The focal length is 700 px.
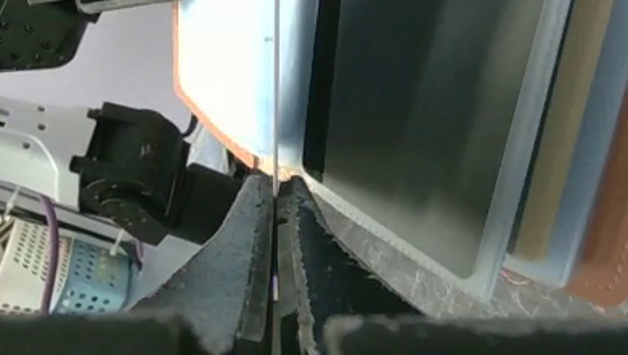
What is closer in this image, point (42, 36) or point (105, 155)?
point (42, 36)

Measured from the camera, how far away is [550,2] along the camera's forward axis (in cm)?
11.0

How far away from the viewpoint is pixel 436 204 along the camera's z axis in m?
0.144

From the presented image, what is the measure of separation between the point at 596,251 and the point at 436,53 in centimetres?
4.5

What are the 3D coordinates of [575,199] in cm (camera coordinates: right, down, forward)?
(4.5, 0.4, 12.3)

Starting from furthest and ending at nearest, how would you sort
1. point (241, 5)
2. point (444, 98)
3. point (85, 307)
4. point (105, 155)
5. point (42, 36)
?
point (85, 307) → point (105, 155) → point (42, 36) → point (241, 5) → point (444, 98)

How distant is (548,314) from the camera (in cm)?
27.4

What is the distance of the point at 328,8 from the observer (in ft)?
0.494

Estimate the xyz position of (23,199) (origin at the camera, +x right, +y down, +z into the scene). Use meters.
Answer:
(-0.359, 0.027, 0.847)

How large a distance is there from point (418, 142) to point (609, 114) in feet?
0.128

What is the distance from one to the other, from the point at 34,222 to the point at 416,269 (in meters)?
0.645

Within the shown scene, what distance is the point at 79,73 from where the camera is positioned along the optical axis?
80.8 cm

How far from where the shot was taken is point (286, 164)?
181mm

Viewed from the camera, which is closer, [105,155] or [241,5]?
[241,5]

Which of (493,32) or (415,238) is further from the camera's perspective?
(415,238)

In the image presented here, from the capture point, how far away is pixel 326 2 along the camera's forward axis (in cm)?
15.0

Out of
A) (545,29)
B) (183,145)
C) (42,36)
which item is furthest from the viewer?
(183,145)

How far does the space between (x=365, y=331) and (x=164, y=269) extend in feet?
2.577

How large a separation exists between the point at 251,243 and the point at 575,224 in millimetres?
59

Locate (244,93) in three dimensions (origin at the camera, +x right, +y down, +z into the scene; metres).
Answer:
(-0.019, -0.023, 0.185)

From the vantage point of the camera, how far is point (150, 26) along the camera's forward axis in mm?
797

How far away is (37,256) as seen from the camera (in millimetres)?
844
